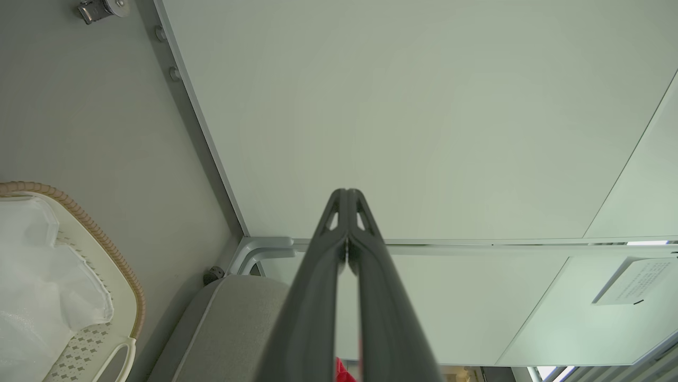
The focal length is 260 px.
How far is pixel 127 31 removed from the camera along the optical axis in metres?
0.527

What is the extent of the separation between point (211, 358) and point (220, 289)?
0.186m

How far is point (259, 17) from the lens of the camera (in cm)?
53.5

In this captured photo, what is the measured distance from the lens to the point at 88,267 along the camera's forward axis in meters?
0.355

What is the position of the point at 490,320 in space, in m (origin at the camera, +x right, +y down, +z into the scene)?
(0.632, 0.572, 1.055)

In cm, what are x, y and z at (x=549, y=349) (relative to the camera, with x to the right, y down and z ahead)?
(98.3, 77.8, 115.0)

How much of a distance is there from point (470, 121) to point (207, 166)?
2.486 ft

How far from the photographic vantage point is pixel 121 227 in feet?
1.678

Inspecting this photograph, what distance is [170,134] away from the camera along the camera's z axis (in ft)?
2.133

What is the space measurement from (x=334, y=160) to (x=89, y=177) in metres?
0.519

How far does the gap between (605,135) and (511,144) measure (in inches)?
8.53

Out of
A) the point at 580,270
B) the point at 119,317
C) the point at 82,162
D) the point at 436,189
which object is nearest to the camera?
the point at 119,317

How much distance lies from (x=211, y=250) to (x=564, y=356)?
165.5 cm

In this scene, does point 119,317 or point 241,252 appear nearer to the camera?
point 119,317

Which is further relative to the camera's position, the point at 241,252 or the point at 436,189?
the point at 241,252

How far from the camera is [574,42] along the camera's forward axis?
0.502 m

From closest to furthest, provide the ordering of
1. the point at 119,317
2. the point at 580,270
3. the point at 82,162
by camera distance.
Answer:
the point at 119,317 → the point at 82,162 → the point at 580,270

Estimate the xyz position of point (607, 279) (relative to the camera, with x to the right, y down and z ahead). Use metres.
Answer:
(0.951, 0.344, 0.865)

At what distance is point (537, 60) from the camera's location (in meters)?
0.529

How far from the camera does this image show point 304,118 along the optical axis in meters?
0.654

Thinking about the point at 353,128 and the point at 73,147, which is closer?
the point at 73,147

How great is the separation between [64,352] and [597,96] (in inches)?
43.54

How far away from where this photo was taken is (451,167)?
2.305 ft
